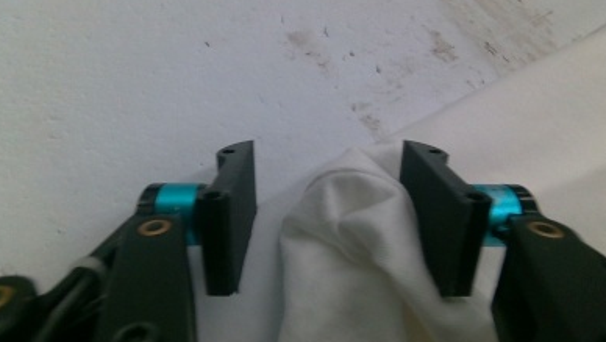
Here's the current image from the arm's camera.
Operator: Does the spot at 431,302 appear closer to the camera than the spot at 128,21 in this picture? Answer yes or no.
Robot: Yes.
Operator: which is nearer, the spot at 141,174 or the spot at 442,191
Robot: The spot at 442,191.
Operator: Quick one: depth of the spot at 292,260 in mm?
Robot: 85 mm.
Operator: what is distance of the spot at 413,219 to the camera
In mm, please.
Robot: 93 mm.
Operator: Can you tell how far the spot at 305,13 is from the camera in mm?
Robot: 158 mm.
